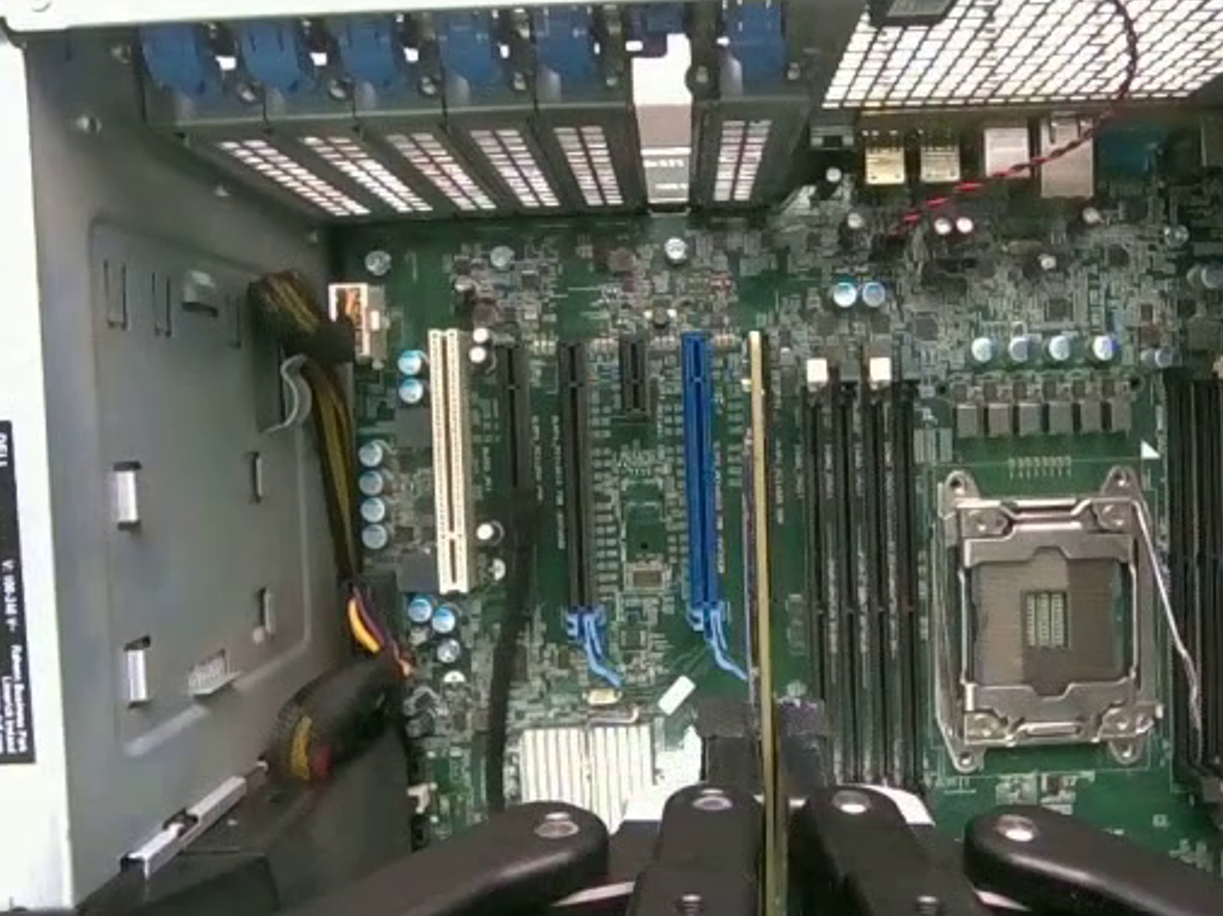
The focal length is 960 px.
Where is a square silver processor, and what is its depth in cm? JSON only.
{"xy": [1045, 651], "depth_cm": 32.4}
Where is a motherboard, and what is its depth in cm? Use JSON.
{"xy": [914, 494], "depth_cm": 32.3}
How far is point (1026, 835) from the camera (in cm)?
9.8
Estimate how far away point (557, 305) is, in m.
0.323
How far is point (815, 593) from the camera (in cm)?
32.3
